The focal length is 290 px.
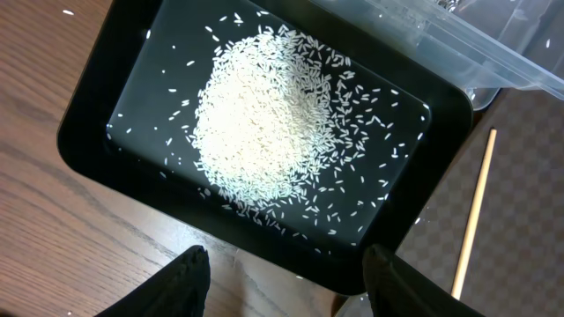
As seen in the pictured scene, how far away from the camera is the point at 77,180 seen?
0.831 feet

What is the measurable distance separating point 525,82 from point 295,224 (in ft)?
0.642

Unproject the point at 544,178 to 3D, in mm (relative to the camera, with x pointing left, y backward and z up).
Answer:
(-250, -272, -18)

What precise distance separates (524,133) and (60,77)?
1.368ft

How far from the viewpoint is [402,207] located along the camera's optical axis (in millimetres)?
253

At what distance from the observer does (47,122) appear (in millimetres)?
244

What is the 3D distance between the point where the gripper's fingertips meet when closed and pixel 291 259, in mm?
161

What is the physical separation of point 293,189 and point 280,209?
0.072ft

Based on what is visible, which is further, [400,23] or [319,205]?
[319,205]

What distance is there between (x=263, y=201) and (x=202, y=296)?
0.561 ft

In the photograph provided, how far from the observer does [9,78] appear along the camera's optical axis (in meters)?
0.238

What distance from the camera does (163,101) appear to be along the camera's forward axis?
243mm

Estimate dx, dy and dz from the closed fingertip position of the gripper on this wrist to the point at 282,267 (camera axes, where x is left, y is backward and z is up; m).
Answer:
(0.000, -0.134, -0.053)

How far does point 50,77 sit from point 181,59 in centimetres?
11.2

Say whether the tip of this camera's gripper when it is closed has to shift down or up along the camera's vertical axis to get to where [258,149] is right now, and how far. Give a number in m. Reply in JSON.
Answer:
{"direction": "up", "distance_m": 0.043}

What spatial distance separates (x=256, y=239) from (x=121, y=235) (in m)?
0.128

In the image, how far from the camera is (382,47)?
215mm

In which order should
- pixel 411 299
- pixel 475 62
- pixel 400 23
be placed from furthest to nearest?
pixel 400 23 > pixel 475 62 > pixel 411 299

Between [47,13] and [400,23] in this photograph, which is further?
[47,13]

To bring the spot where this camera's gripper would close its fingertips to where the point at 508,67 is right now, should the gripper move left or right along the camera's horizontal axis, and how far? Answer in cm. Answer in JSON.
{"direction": "right", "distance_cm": 12.6}

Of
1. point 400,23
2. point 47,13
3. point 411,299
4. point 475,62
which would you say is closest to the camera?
point 411,299

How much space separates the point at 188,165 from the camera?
0.828 feet

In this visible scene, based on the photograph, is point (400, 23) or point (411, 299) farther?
point (400, 23)

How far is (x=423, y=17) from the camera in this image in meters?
0.157

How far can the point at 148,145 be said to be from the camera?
0.249 metres

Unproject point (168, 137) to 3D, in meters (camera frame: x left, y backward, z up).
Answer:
(0.100, -0.248, 0.019)

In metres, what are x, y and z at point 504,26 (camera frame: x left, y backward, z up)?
(-0.193, -0.247, 0.116)
